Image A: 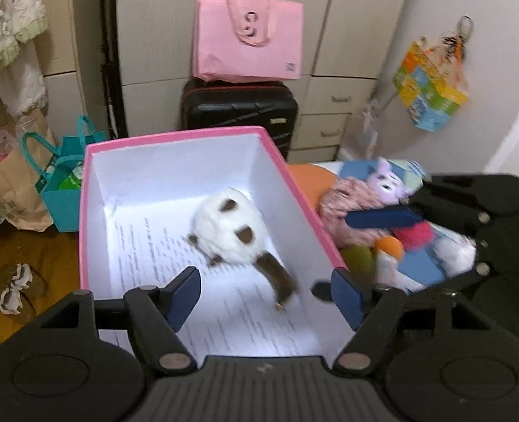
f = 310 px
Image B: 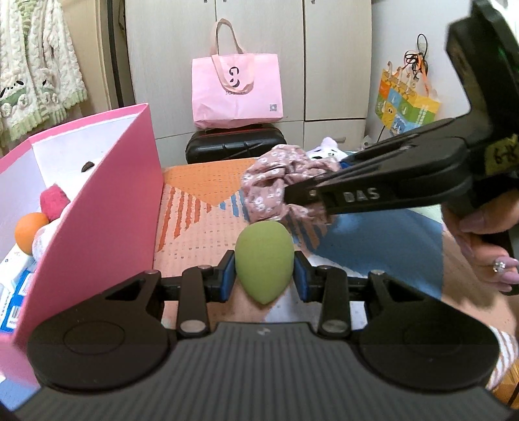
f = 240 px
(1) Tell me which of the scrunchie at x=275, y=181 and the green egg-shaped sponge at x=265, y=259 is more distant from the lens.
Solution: scrunchie
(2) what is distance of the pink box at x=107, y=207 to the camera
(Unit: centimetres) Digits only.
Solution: 12
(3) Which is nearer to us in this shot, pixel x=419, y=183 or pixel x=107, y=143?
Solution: pixel x=419, y=183
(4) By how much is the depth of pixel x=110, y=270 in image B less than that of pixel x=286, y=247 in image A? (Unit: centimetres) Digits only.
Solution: 24
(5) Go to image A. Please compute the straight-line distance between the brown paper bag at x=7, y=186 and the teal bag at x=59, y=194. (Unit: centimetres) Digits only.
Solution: 20
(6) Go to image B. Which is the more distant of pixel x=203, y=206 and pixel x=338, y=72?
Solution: pixel x=338, y=72
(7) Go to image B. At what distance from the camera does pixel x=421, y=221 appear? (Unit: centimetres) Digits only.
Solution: 23
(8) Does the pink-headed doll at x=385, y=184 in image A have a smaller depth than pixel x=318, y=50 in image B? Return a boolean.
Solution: true
